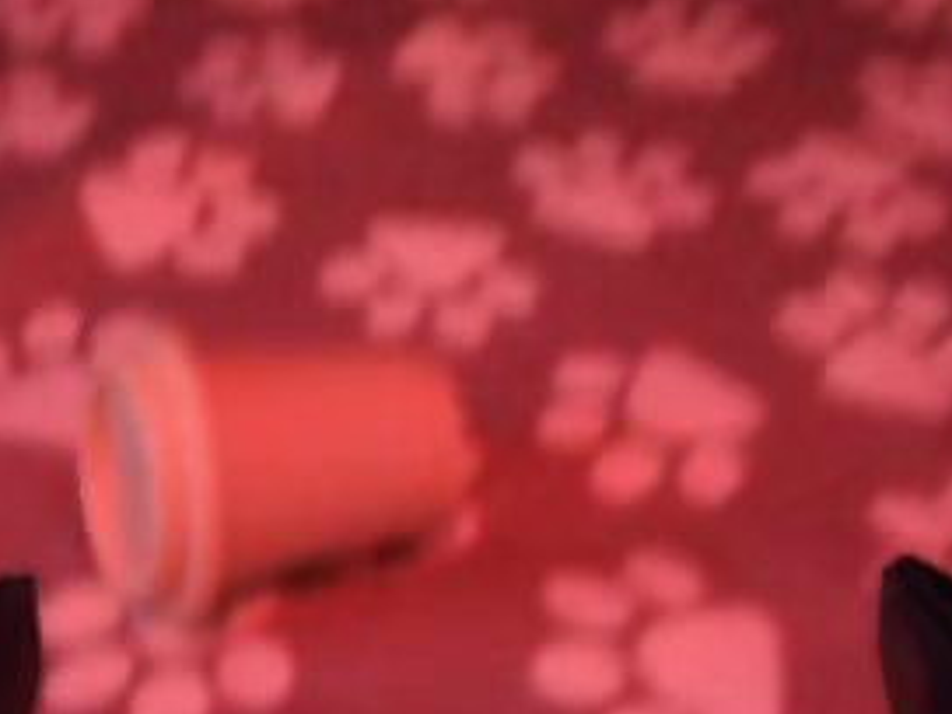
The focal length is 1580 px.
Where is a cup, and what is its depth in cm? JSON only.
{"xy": [232, 470], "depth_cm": 18.2}
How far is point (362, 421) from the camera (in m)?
0.195
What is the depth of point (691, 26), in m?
0.317
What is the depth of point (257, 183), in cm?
26.9
